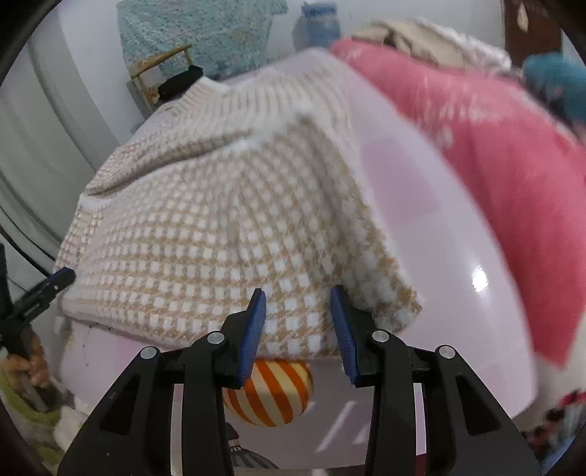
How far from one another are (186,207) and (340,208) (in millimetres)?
120

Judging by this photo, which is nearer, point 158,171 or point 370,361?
point 370,361

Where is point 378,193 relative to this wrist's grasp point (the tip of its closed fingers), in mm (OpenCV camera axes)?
(53, -68, 15)

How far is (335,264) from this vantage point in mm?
109

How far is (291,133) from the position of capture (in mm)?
159

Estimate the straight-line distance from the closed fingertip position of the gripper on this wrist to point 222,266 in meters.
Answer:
0.05

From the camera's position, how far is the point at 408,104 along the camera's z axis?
0.697 ft

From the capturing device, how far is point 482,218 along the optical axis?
0.403ft

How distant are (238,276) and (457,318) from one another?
0.13m

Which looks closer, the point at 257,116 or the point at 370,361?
the point at 370,361

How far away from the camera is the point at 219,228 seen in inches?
5.72

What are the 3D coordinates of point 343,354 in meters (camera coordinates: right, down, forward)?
(0.017, 0.044, 0.076)

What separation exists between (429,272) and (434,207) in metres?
0.05

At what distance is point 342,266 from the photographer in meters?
0.10

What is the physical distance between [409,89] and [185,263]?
0.31 meters

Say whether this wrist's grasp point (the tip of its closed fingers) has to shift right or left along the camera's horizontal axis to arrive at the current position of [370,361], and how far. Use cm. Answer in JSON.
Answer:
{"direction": "right", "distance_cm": 2.3}

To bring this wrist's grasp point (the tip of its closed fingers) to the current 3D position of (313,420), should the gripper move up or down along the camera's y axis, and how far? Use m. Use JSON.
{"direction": "down", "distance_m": 0.055}

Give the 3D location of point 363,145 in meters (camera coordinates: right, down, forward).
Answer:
(0.053, -0.078, 0.170)

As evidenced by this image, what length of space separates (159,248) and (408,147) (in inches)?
8.37

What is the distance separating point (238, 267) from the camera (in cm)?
12.9

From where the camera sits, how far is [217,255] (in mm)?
136

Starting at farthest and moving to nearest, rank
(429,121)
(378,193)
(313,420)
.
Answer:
(429,121), (378,193), (313,420)

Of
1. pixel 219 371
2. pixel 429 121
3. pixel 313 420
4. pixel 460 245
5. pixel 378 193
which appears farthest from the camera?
pixel 429 121

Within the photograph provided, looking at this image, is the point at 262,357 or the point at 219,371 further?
the point at 262,357

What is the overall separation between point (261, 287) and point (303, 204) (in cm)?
5.3

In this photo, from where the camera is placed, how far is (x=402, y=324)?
0.08 m

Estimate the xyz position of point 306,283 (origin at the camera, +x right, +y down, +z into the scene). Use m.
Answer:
(0.004, 0.023, 0.114)
